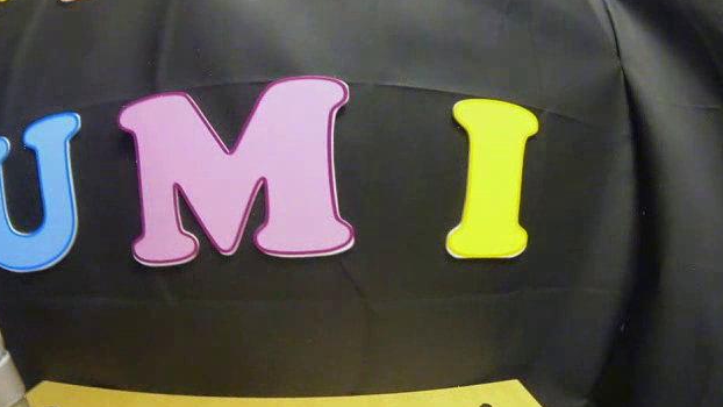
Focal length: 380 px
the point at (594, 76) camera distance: 0.626 m
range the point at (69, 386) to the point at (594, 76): 1.378 m
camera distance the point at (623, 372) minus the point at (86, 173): 0.128 m
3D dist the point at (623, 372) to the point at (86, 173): 1.169 m
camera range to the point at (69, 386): 0.538 m
